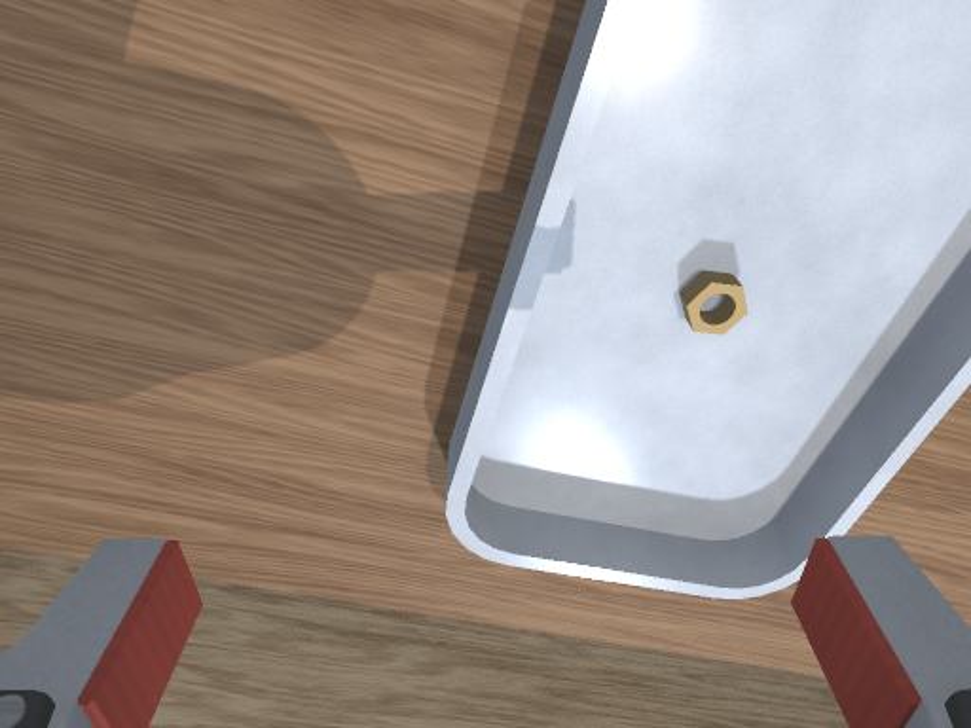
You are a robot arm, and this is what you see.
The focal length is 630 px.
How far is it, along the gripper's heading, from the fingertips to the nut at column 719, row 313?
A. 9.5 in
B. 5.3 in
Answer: B.
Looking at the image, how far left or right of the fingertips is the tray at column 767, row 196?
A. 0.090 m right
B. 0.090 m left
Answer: A.
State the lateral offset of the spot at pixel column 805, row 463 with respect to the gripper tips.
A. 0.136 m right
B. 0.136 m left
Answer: A.
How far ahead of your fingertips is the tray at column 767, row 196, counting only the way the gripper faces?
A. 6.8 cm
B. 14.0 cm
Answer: B.
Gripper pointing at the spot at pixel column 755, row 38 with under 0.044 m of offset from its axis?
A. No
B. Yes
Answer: A.
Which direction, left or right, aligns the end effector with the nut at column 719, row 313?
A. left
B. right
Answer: B.
